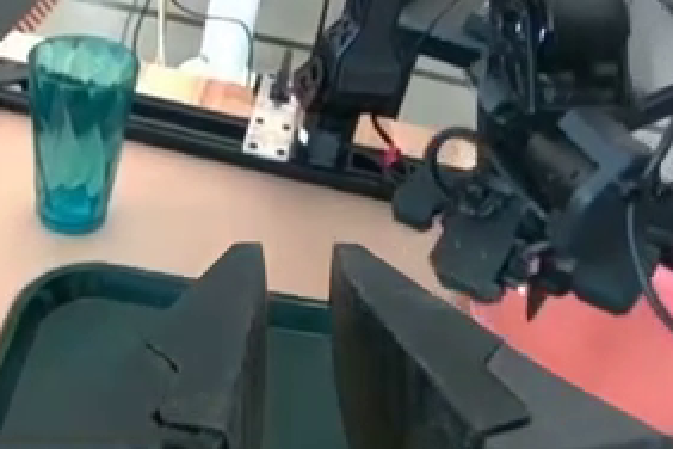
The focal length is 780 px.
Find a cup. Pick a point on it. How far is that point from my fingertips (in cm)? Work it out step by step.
Where the fingertips would meet: pixel (300, 277), depth: about 11.0 cm
Cup: pixel (82, 63), depth: about 69.4 cm
Ahead = object depth - fingertip depth = 69.4 - 11.0 = 58.4 cm
Right of the fingertips: about -14.2 cm
Down from the fingertips: about -9.0 cm
Distance = sqrt(ahead^2 + right^2 + down^2) = sqrt(58.4^2 + (-14.2)^2 + (-9.0)^2) = 60.8 cm
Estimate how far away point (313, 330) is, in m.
0.643
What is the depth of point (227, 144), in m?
0.934
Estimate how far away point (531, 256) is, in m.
0.523
